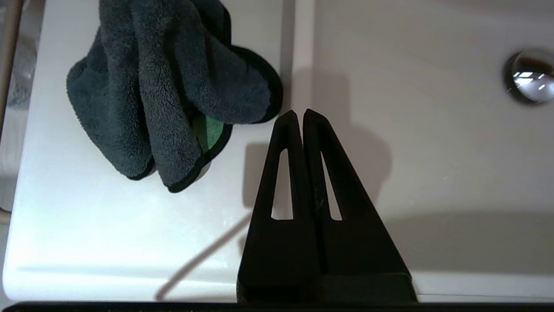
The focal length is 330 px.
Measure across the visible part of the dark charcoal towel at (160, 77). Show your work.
Real span ~ 13.7 cm
Edges: (99, 1), (219, 150)
Span in the image = sqrt((219 - 99)**2 + (150 - 1)**2) = 191 px
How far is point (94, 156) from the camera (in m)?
0.274
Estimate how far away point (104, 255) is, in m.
0.260
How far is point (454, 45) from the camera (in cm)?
35.8
